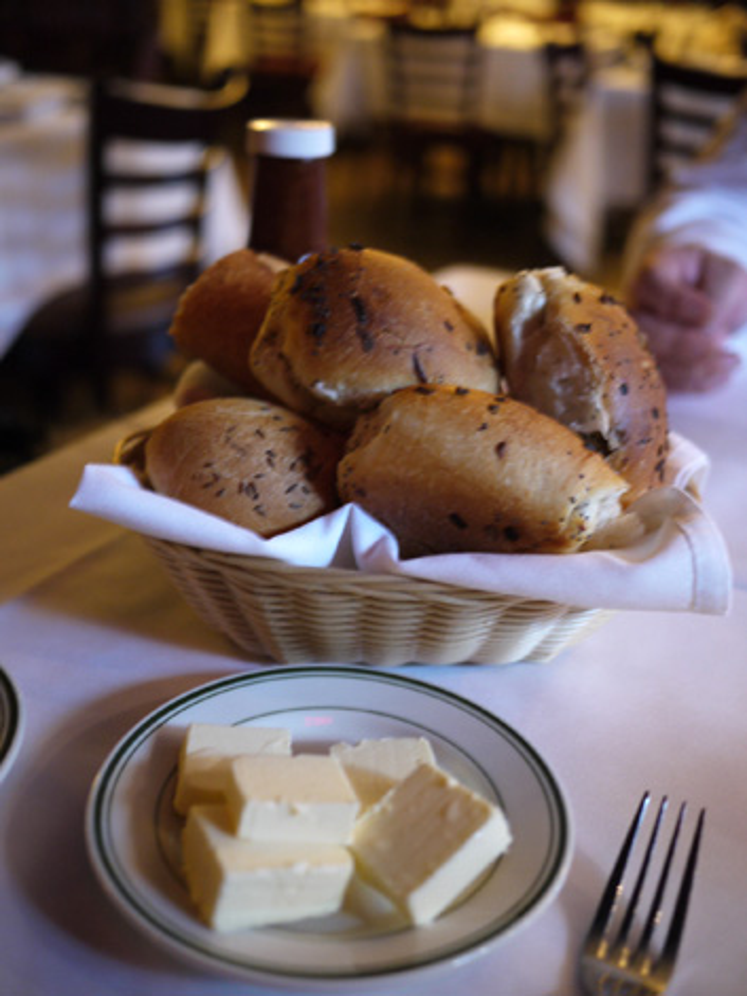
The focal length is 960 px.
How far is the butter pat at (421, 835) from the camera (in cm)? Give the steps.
Edge pixels: (380, 893), (478, 795)
Real span: about 6.2 cm
Apparent span = sqrt((478 - 380)^2 + (893 - 795)^2) = 139 px
Distance = focal length * real span / apparent span = 960 * 6.2 / 139 = 42.8 cm
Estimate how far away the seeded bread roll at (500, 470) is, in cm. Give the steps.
Edge pixels: (337, 493), (627, 486)
Real span: about 17.3 cm
Apparent span = sqrt((627 - 337)^2 + (493 - 486)^2) = 290 px
Distance = focal length * real span / apparent span = 960 * 17.3 / 290 = 57.3 cm
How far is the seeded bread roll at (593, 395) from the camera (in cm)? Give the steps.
Edge pixels: (496, 291), (668, 454)
Real span: about 16.1 cm
Apparent span = sqrt((668 - 496)^2 + (454 - 291)^2) = 237 px
Distance = focal length * real span / apparent span = 960 * 16.1 / 237 = 65.2 cm
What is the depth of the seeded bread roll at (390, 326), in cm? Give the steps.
Edge pixels: (249, 357), (496, 359)
Real span: about 16.7 cm
Apparent span = sqrt((496 - 249)^2 + (359 - 357)^2) = 247 px
Distance = focal length * real span / apparent span = 960 * 16.7 / 247 = 64.9 cm
